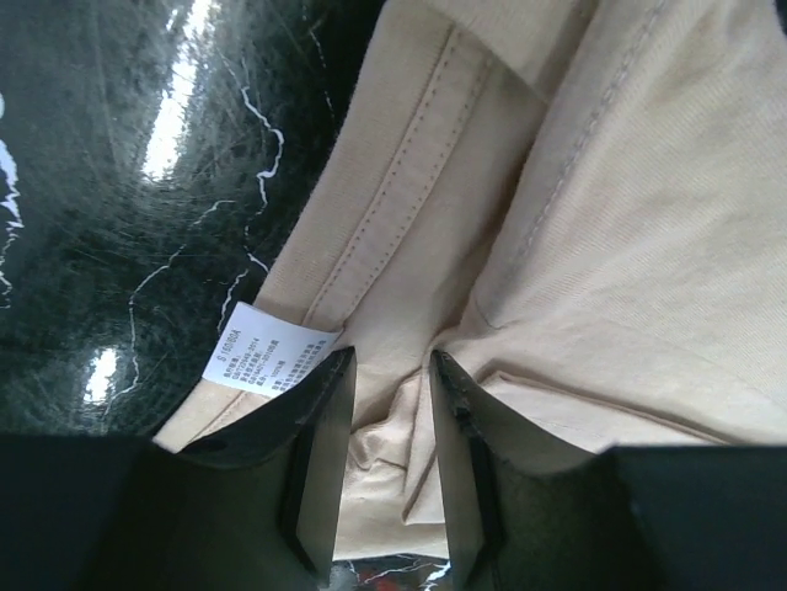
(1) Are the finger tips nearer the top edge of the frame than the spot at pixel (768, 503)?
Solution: Yes.
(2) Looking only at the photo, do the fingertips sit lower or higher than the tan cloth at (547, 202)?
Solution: Lower.
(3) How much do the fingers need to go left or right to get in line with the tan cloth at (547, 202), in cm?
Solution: Right 3.4 cm.
